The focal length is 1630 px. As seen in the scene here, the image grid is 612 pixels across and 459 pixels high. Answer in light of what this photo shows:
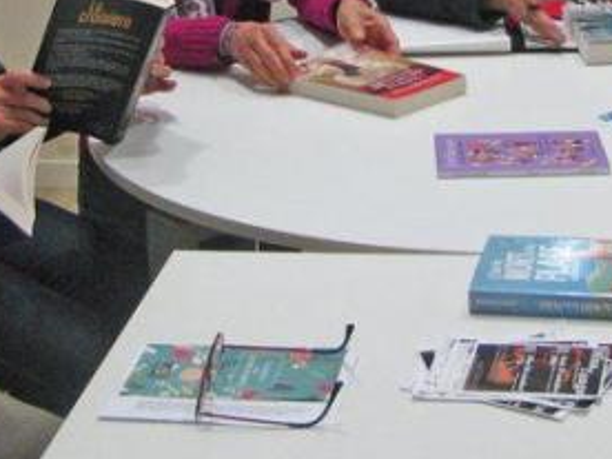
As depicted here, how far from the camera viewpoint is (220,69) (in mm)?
2602

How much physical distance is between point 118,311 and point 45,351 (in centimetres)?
36

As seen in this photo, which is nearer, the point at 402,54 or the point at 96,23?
the point at 96,23

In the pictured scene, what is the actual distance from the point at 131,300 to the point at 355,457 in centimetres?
118

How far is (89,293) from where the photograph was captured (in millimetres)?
2464

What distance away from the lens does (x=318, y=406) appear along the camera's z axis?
1449 millimetres

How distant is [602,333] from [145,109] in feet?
3.32

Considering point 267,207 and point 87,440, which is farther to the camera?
point 267,207

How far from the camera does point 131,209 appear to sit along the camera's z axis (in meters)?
2.52

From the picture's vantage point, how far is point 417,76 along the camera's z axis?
7.98 feet

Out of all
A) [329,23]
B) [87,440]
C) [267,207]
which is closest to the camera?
[87,440]

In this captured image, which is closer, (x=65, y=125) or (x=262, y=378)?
(x=262, y=378)

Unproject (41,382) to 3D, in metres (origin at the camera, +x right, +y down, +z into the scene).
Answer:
(-0.34, 0.20, 2.13)

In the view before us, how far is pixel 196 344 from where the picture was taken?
1.59m

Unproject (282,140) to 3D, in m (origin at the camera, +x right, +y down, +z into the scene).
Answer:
(-0.03, -0.12, 2.24)

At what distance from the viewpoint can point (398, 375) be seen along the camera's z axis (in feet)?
4.96

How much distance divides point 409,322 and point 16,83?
77cm

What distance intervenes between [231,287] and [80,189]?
912 millimetres

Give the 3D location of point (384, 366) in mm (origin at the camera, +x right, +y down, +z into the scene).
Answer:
(74, 128, 1530)

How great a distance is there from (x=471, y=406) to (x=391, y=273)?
0.32 meters

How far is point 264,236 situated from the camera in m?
1.92

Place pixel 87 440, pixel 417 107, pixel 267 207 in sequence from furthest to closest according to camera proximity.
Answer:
pixel 417 107 > pixel 267 207 > pixel 87 440

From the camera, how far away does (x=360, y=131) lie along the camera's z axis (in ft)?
7.42
